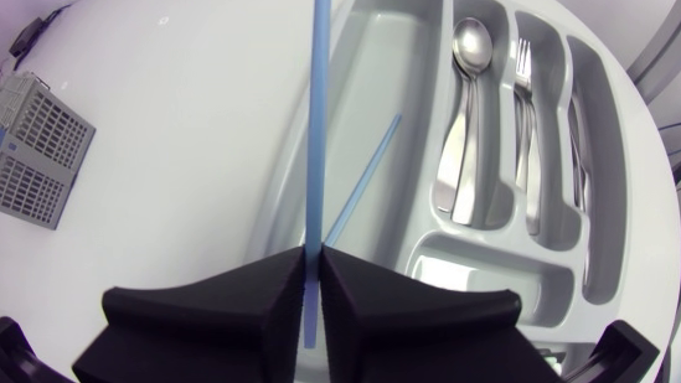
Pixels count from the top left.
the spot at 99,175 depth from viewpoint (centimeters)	22
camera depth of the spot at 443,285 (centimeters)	17
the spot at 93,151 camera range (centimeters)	23
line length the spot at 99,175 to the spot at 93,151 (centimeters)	4
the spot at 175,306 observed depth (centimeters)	4
